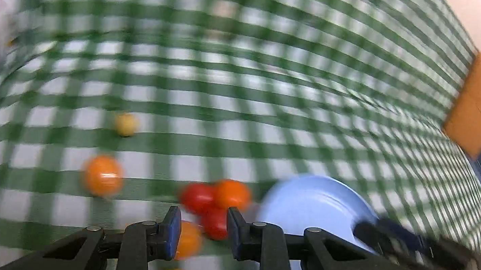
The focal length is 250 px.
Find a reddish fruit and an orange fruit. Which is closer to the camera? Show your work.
Reddish fruit: at (197, 195), depth ≈ 24.4 cm
Orange fruit: at (103, 173), depth ≈ 21.0 cm
Depths: 21.0 < 24.4
Closer to the camera: orange fruit
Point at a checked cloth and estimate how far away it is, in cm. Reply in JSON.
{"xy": [263, 56], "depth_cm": 47.8}
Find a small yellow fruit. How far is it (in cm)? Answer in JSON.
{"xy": [126, 122], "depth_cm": 27.1}
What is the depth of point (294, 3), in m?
0.404
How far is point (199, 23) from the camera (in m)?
0.407
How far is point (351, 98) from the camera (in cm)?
49.2
